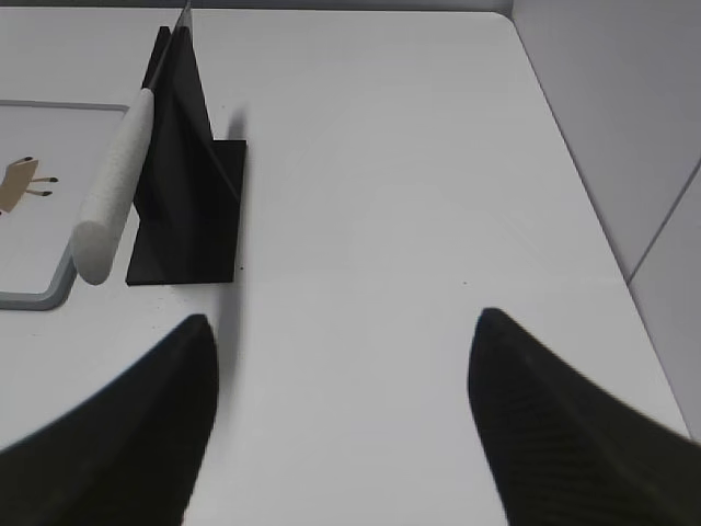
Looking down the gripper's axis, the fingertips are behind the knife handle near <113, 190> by 15.4 cm.
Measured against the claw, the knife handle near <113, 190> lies left.
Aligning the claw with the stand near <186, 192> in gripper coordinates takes 11.0 cm left and 5.4 cm down.
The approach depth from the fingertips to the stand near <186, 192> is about 27.1 cm.
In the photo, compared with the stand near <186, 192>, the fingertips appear lower.
